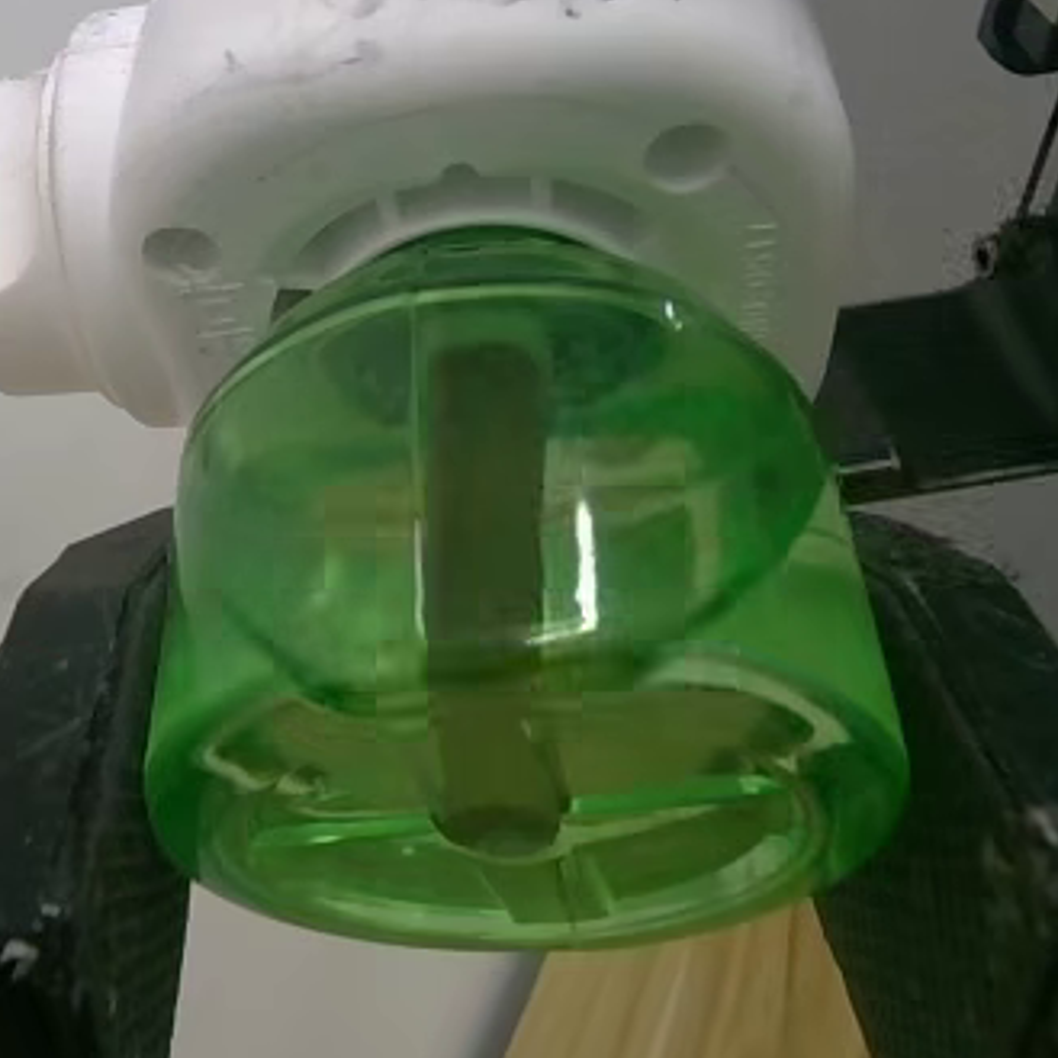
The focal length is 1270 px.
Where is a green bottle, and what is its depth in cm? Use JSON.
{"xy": [522, 660], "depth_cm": 6.2}
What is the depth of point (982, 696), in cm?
6.6
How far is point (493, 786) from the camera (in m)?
0.068
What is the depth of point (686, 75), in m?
0.074
